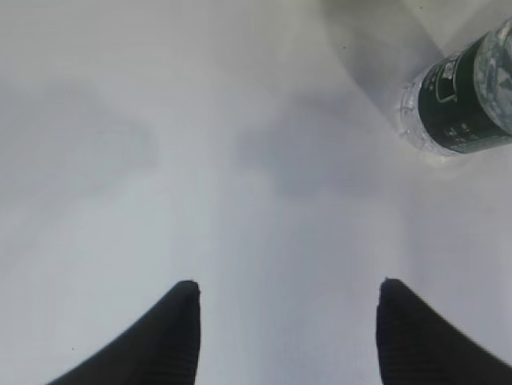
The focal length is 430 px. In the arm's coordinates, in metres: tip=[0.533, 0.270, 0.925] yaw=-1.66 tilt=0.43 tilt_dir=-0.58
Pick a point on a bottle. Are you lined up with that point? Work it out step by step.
Bottle: at (491, 96)
Going straight down, the gripper lands at: (237, 254)
Gap right in the image ≈ 0.102 m
Gap up in the image ≈ 0.077 m
Image right, in the arm's axes = (cos(yaw), sin(yaw)) = (cos(-1.66), sin(-1.66)) = (-0.089, -0.996)
Image up, in the arm's axes = (-sin(yaw), cos(yaw)) = (0.996, -0.089)
Move = gap right × image right + gap up × image up = 0.102 × (-0.089, -0.996) + 0.077 × (0.996, -0.089) = (0.068, -0.108) m
Goal = tip + move = (0.533, 0.270) + (0.068, -0.108) = (0.601, 0.162) m
Distance to move = √(0.068² + (-0.108)²) = 0.128 m
Lined up (within 0.02 m)? 0.128 ≥ 0.02, so no
